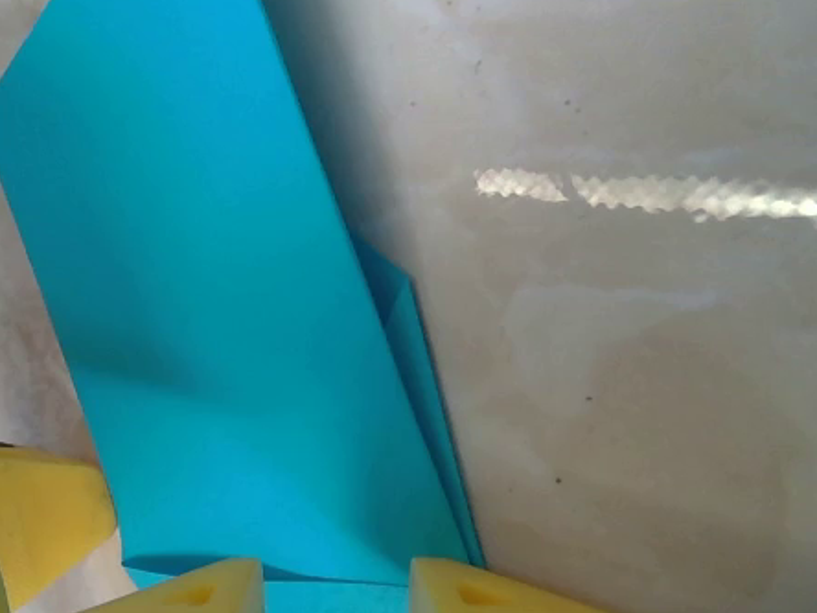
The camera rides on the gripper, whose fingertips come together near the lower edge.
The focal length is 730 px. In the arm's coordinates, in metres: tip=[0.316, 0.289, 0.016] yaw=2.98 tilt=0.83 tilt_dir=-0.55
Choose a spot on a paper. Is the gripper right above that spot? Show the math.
Paper: at (207, 293)
Spot straight below the gripper: (376, 573)
Gap right in the picture: about -0.029 m
Gap up in the picture: about 0.036 m
Picture right, in the arm's axes = (cos(yaw), sin(yaw)) = (cos(2.98), sin(2.98)) = (-0.987, 0.161)
Picture up, in the arm's axes = (-sin(yaw), cos(yaw)) = (-0.161, -0.987)
Move = gap right * picture right + gap up * picture up = -0.029 * (-0.987, 0.161) + 0.036 * (-0.161, -0.987) = (0.023, -0.040) m
New position = tip + move = (0.316, 0.289) + (0.023, -0.040) = (0.339, 0.249) m
Length of the move = sqrt(0.023^2 + (-0.040)^2) = 0.046 m
Lined up (within 0.02 m)? 0.046 >= 0.02, so no
